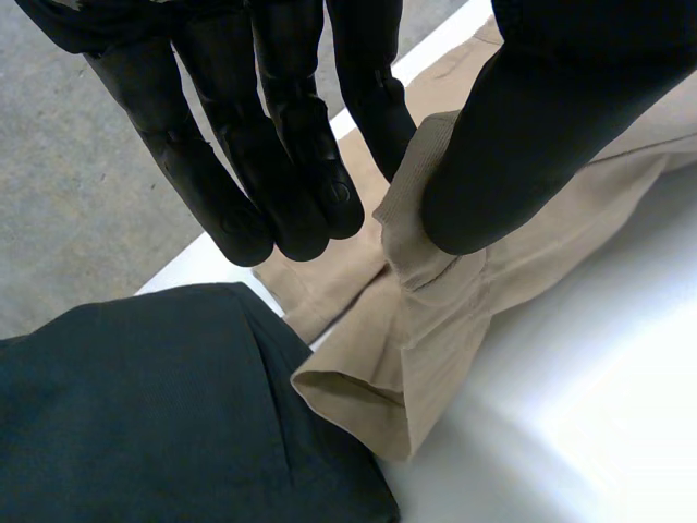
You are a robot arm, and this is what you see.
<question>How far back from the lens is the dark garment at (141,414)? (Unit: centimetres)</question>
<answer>Estimated at 25.2cm.</answer>
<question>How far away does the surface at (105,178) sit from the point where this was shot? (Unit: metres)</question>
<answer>Close to 0.586m.</answer>
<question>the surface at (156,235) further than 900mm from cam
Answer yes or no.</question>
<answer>No.</answer>
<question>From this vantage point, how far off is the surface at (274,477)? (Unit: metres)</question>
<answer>Depth: 0.235m.</answer>
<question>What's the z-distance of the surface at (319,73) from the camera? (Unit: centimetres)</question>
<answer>Roughly 69.0cm.</answer>
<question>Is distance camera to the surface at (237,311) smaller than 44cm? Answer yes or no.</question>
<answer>Yes.</answer>
